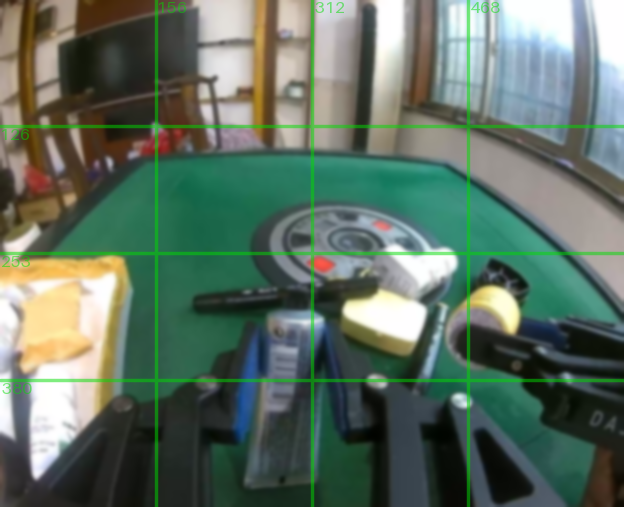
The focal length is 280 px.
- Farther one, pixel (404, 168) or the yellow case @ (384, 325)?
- Looks like pixel (404, 168).
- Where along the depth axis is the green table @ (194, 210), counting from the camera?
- Roughly 36.3 centimetres.
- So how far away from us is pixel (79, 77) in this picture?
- The camera is 129.7 centimetres from pixel (79, 77).
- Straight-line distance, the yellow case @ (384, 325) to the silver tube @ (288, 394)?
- It's about 10.5 centimetres.
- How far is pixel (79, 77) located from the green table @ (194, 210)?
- approx 227.3 centimetres
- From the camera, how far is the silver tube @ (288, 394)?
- That's 10.4 centimetres.
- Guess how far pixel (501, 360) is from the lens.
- Roughly 10.0 centimetres from the viewpoint.
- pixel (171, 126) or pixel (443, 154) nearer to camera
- Pixel (171, 126) is closest.
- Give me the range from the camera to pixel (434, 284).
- Close to 23.0 centimetres.
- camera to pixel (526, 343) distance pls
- That's 9.5 centimetres.
